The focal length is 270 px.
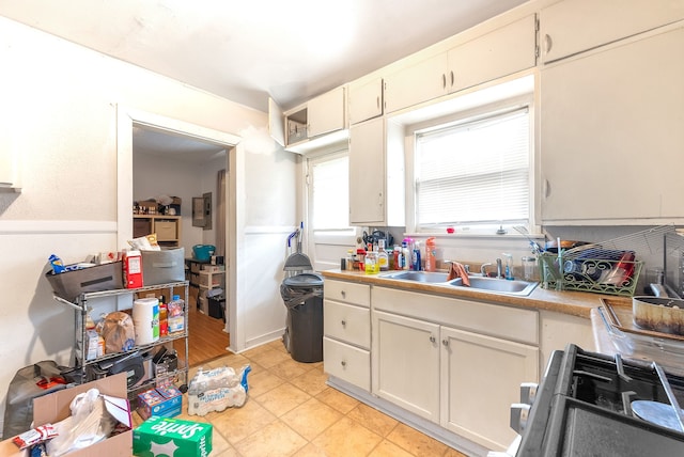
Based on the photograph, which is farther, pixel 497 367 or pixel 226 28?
pixel 226 28

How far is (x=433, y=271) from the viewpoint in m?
2.11

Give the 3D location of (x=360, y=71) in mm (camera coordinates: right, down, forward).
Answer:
(158, -1334, 2311)

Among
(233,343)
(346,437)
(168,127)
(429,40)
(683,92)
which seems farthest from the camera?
(233,343)

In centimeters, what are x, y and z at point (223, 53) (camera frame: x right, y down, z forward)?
(-89, -132, 207)

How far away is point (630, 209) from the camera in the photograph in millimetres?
1327

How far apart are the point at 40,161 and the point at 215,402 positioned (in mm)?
1965

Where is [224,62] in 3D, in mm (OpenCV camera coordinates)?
(-929, -1320, 2168)

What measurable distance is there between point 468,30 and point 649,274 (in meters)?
1.75

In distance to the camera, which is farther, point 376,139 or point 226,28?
point 376,139

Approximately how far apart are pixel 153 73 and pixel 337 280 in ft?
7.48

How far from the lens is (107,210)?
203 centimetres

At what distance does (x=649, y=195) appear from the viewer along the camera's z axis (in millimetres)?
1287

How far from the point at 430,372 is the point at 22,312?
100 inches

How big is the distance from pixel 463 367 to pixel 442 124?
5.72 feet

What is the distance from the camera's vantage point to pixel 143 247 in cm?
197

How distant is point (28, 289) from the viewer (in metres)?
1.73

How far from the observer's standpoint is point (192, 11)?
1651 mm

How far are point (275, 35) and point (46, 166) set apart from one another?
68.7 inches

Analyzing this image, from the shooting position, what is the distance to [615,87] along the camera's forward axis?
1.35 m

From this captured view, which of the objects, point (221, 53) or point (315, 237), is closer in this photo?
point (221, 53)

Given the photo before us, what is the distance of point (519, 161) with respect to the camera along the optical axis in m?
1.91

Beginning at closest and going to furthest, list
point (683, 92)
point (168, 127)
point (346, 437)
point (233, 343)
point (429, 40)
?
point (683, 92), point (346, 437), point (429, 40), point (168, 127), point (233, 343)
